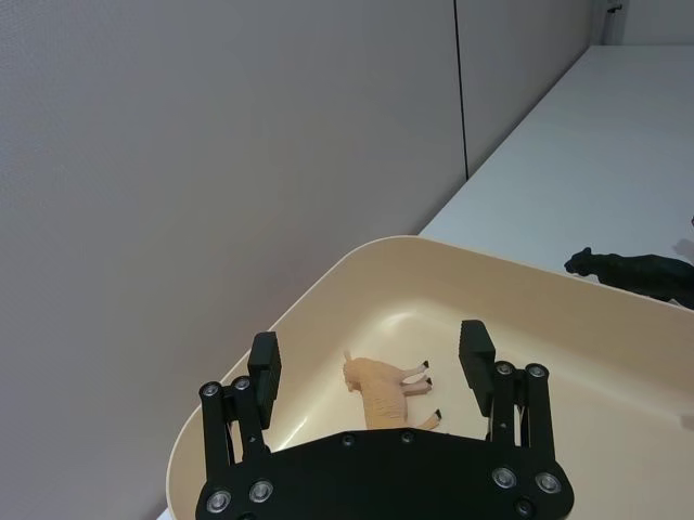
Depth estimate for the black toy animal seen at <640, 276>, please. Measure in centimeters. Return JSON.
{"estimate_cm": 31.8}
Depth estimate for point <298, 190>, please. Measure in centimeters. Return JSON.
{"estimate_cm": 31.7}
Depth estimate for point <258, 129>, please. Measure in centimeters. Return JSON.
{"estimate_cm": 27.3}
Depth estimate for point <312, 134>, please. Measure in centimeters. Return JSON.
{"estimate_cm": 31.1}
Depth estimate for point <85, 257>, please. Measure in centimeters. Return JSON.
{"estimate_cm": 21.3}
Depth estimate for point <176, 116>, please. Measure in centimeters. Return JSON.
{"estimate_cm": 22.8}
